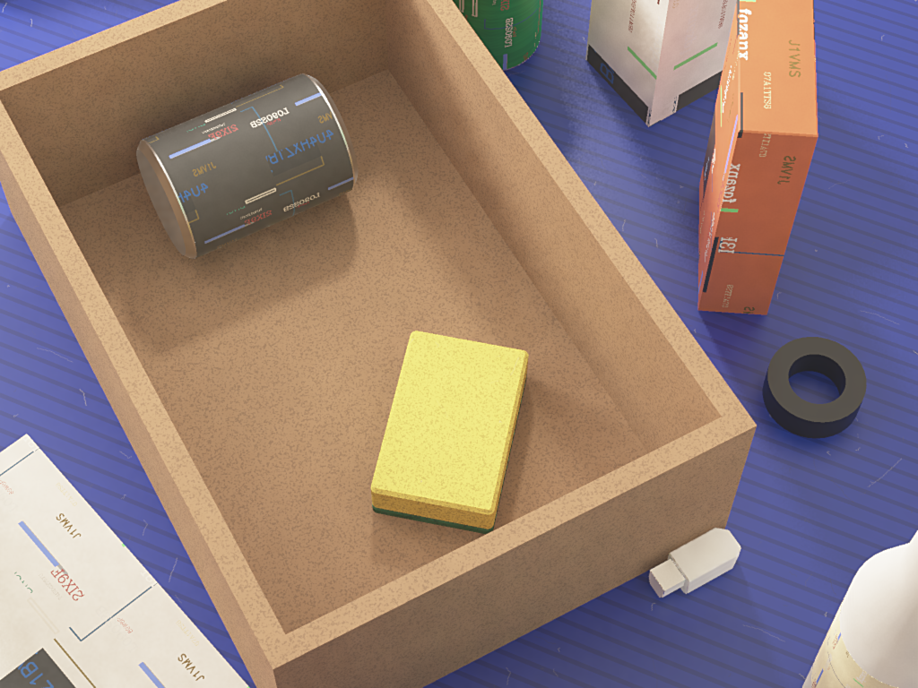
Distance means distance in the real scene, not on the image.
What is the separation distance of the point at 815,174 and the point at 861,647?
38.3cm

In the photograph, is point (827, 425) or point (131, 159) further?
point (131, 159)

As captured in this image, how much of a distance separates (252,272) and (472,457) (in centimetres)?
18.8

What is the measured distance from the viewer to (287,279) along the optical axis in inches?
42.14

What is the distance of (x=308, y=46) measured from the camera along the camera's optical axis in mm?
1094

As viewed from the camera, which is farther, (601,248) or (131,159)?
(131,159)

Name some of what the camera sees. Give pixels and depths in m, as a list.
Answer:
- plug (696, 563): 0.963 m
- box (757, 154): 0.934 m

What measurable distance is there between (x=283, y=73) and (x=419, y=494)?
289 millimetres

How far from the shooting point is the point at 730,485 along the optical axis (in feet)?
3.083

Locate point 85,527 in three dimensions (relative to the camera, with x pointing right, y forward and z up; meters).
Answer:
(-0.201, 0.991, -0.099)

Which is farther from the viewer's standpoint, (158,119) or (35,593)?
(158,119)

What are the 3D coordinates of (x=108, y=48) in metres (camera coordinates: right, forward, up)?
(-0.193, 1.009, 0.162)

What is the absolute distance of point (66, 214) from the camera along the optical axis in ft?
3.585

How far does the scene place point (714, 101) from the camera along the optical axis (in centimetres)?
114.4

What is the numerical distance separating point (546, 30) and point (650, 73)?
0.344 feet

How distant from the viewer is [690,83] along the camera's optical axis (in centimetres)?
112.3

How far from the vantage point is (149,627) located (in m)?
0.962

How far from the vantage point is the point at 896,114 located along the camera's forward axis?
3.740 ft
